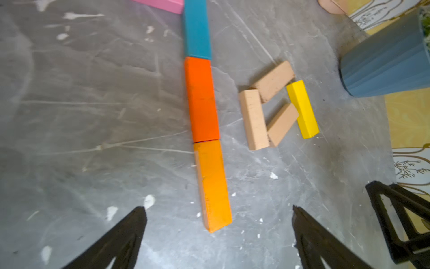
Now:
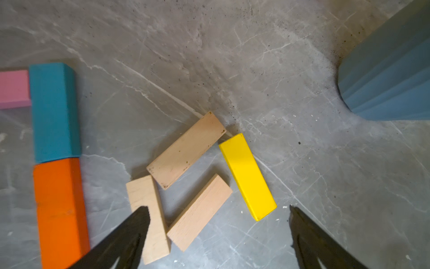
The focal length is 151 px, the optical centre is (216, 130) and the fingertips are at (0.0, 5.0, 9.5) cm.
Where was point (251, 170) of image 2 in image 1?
[308, 106]
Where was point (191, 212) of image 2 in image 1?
[278, 123]
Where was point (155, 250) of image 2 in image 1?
[262, 141]
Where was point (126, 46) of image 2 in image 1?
out of view
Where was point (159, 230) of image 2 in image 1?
[263, 128]
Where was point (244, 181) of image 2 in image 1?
[304, 111]
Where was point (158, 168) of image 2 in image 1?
[262, 86]
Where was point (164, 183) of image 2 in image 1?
[266, 98]
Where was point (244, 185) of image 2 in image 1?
[304, 114]
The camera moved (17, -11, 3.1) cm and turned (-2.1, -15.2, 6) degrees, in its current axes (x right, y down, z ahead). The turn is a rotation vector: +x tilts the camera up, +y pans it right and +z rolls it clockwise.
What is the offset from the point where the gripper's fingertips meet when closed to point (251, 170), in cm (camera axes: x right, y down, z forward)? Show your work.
In image 1: (308, 106)
Lens distortion: small
Corrected for the turn = (308, 106) rotated by (2.1, 15.2, -6) degrees = (372, 79)
Disparity in x = 372 - 251 = 121 px
Pixels from centre = 372 - 216 = 156 px
Depth = (focal length * move right - pixels from centre * move ahead) / disparity = (151 * 17 - 156 * 3.1) / 121 = (2567 - 483.6) / 121 = 2083.4 / 121 = 17.2 cm
Right of the camera ≈ 4.1 cm
Down from the camera ≈ 4.3 cm
Offset = (right, down, depth) - fingertips = (4.1, 4.3, 17.2) - (0.0, 5.0, 9.5) = (4.1, -0.7, 7.7) cm
Would the fingertips close on that exact spot? no
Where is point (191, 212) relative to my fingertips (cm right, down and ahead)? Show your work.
In image 1: (278, 123)
Lens distortion: small
Corrected for the turn = (278, 123) rotated by (2.1, 15.2, -6) degrees = (331, 106)
Disparity in x = 331 - 191 = 140 px
Pixels from centre = 331 - 216 = 115 px
Depth = (focal length * move right - pixels from centre * move ahead) / disparity = (151 * 17 - 115 * 3.1) / 140 = (2567 - 356.5) / 140 = 2210.5 / 140 = 15.8 cm
Right of the camera ≈ -2.6 cm
Down from the camera ≈ 8.0 cm
Offset = (right, down, depth) - fingertips = (-2.6, 8.0, 15.8) - (0.0, 5.0, 9.5) = (-2.6, 3.0, 6.3) cm
Would the fingertips close on that exact spot? no
